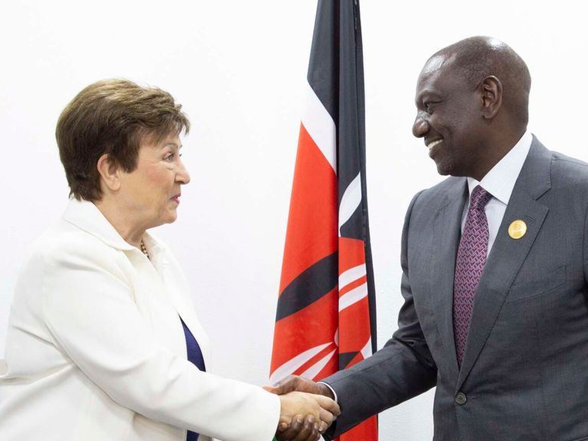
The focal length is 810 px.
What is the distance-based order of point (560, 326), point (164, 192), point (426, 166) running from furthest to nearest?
point (426, 166)
point (164, 192)
point (560, 326)

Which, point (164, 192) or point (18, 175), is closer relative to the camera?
point (164, 192)

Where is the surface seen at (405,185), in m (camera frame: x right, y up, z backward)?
(0.48, 0.15, -3.45)

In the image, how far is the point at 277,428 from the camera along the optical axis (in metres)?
2.05

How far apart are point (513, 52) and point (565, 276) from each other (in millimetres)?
586

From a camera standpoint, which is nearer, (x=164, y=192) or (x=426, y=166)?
(x=164, y=192)

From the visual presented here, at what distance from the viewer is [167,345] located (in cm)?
194

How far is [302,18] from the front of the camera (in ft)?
11.4

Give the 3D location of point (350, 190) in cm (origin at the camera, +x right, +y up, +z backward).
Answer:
(20, 11, -288)

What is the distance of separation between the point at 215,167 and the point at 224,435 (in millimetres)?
1708

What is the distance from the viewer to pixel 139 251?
199 cm

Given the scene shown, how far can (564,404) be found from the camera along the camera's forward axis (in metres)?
1.68

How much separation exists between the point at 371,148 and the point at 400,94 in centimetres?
26

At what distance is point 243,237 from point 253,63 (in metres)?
0.74

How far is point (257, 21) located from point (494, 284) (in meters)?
2.08

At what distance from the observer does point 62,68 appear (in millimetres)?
3213

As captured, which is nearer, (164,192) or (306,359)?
(164,192)

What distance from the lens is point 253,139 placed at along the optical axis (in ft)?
11.4

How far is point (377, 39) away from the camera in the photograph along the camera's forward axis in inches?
138

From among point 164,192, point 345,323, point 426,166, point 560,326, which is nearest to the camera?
point 560,326

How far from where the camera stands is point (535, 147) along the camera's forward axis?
73.9 inches

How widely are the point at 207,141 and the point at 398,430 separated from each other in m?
1.47

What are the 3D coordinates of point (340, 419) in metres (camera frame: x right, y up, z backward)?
(0.12, -0.54, -2.18)
